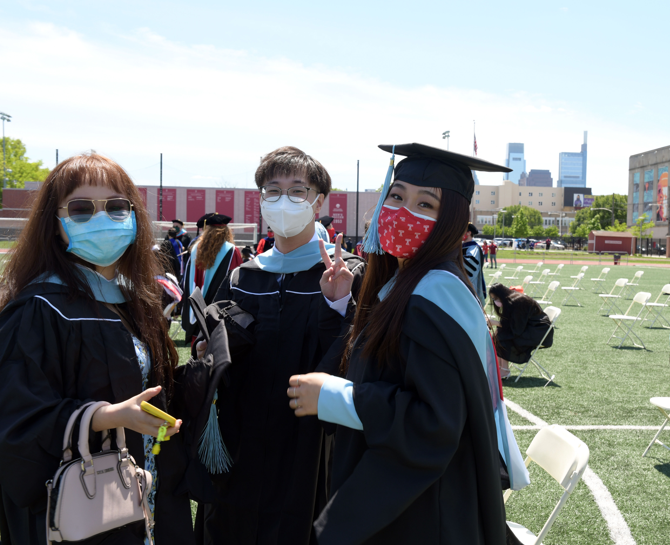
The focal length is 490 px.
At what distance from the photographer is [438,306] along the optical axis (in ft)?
4.50

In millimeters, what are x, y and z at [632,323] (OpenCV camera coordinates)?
(5509, 943, 9125)

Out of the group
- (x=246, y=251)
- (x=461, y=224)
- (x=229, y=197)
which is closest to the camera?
(x=461, y=224)

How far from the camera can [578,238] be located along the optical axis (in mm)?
68312

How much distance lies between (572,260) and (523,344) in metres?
34.8

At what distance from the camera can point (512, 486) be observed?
1574 mm

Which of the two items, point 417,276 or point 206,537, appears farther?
point 206,537

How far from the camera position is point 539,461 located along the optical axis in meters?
2.47

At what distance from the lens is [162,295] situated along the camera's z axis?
213 centimetres

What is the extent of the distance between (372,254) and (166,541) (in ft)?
4.25

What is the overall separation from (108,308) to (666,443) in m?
5.16

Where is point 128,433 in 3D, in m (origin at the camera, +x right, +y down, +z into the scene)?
(-0.72, 0.56, 1.71)

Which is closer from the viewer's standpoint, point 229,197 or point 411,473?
point 411,473

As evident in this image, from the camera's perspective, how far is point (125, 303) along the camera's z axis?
1880 mm

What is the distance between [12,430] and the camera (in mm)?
1423

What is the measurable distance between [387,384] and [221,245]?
194 inches

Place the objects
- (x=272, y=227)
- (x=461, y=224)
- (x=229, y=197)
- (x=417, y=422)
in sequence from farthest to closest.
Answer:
(x=229, y=197) → (x=272, y=227) → (x=461, y=224) → (x=417, y=422)

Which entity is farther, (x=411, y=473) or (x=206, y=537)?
(x=206, y=537)

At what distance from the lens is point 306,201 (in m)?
2.39

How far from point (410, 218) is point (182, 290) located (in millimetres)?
6699

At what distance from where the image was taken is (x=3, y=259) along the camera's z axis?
1.93 m

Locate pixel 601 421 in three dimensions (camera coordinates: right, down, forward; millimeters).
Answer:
(2810, 1568, 5195)

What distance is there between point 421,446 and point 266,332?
3.47ft
